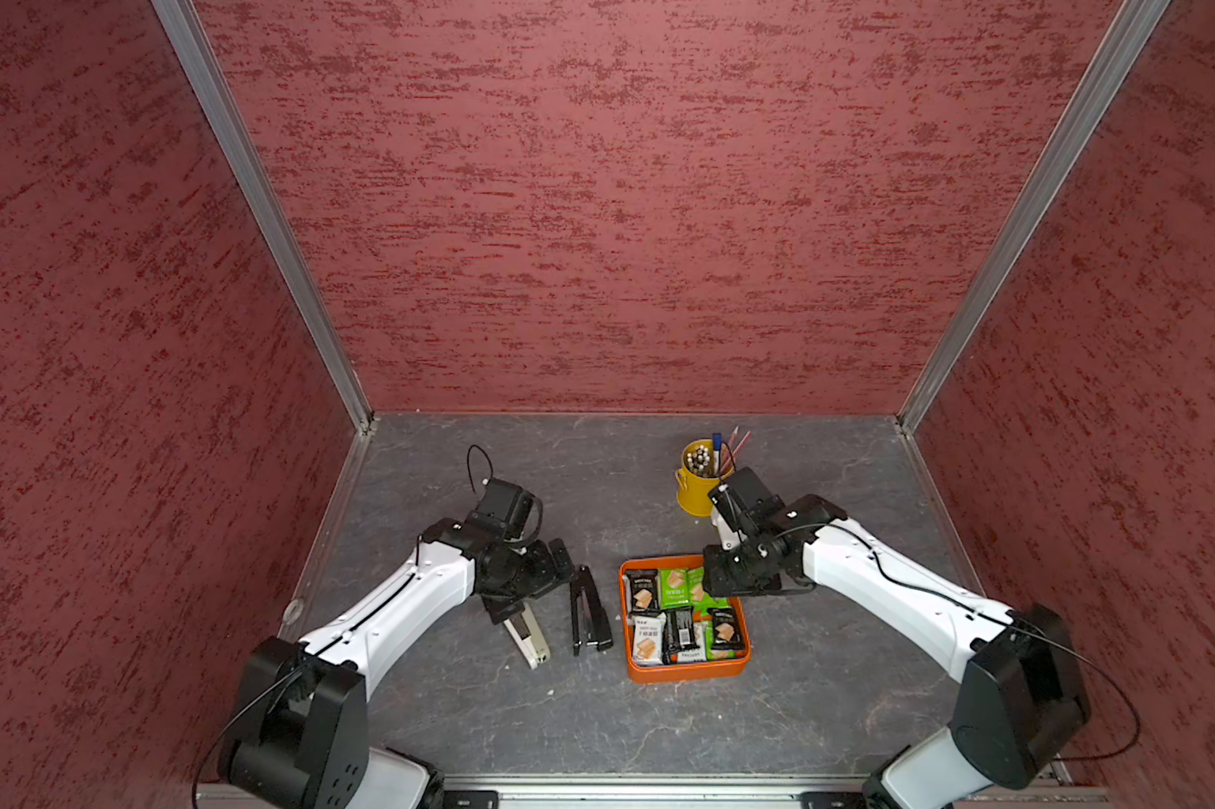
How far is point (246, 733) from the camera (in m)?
0.436
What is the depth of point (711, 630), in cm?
90.9
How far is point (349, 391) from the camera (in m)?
1.194
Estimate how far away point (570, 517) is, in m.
1.073
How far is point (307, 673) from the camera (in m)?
0.461
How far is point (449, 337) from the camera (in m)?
1.121
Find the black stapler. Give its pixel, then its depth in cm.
(590, 628), 90.8 cm
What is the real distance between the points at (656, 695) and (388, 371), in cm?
82.2
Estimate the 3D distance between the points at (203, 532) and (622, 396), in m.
0.775
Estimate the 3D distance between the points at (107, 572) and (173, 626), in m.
0.130
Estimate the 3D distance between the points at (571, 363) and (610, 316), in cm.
14.1
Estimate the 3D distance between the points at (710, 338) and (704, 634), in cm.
56.2
